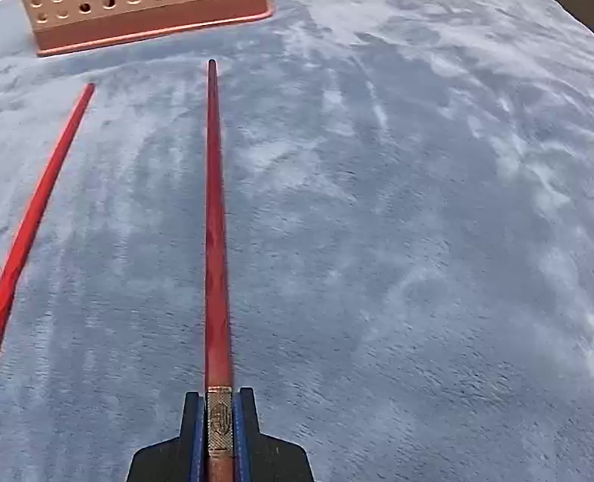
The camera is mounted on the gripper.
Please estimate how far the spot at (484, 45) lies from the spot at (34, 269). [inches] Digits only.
11.4
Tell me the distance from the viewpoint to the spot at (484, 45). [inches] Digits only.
10.8
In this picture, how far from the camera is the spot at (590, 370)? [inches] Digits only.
5.1
